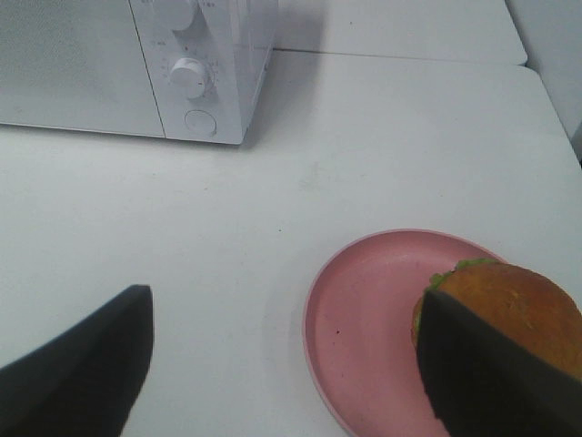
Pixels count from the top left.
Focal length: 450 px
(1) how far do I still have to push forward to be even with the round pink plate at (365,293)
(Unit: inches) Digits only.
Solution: 9.8
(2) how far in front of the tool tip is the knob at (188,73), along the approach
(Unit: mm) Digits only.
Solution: 365
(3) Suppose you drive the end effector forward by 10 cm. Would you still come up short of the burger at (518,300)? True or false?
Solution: true
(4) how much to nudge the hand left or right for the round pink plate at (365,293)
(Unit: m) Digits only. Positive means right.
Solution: 0.072
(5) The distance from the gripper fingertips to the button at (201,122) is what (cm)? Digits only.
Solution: 42.2
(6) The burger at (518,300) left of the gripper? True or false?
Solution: false
